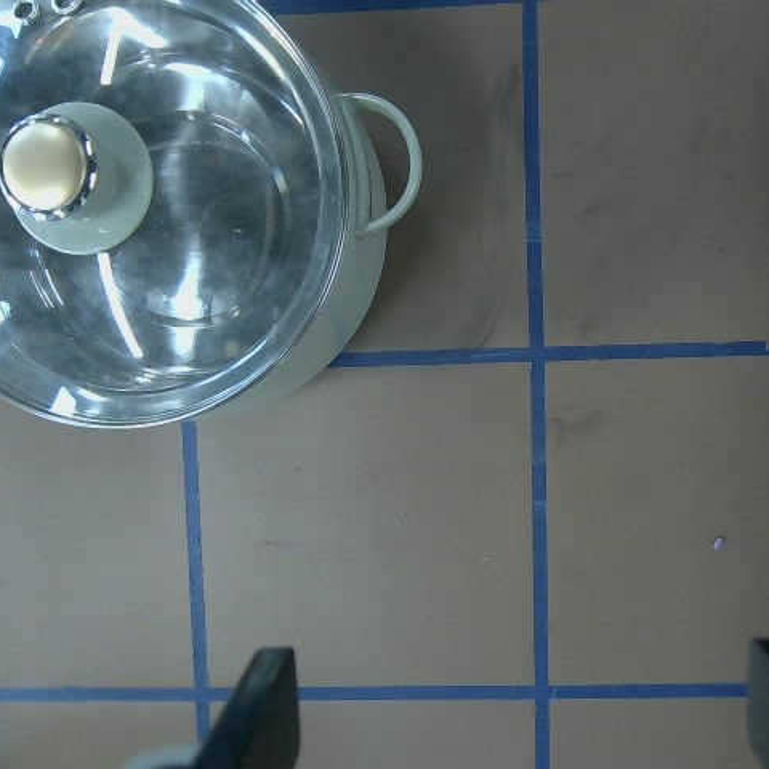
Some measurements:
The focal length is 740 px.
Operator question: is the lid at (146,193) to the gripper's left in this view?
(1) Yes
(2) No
(1)

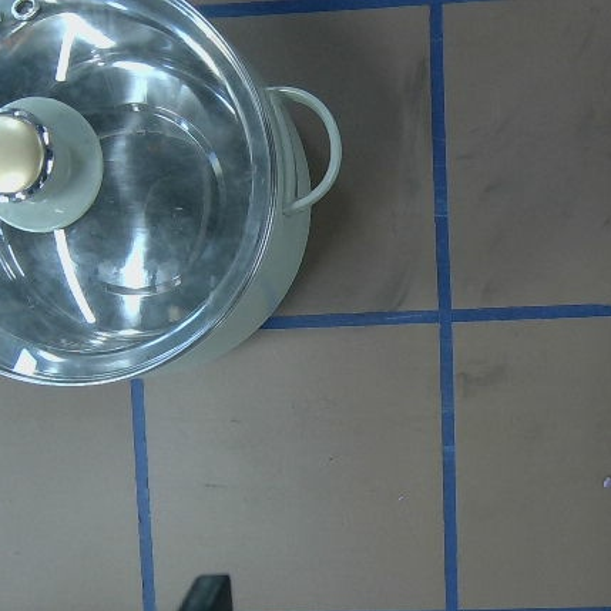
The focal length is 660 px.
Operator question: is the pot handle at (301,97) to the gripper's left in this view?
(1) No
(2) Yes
(2)

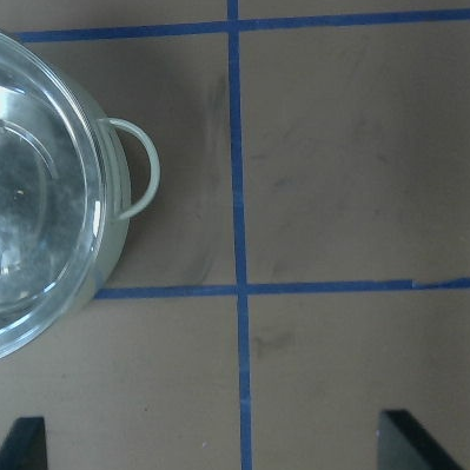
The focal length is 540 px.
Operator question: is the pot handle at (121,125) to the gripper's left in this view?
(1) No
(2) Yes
(2)

